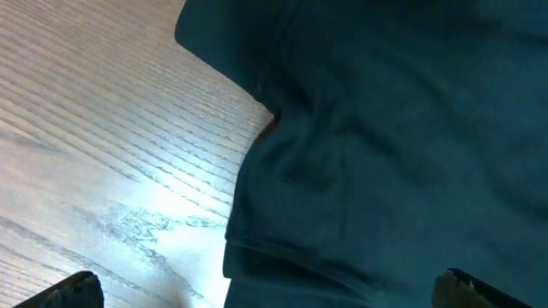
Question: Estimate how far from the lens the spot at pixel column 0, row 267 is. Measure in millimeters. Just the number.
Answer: 257

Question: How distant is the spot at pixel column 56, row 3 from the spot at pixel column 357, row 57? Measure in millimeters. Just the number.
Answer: 197

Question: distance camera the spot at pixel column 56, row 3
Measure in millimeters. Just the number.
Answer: 228

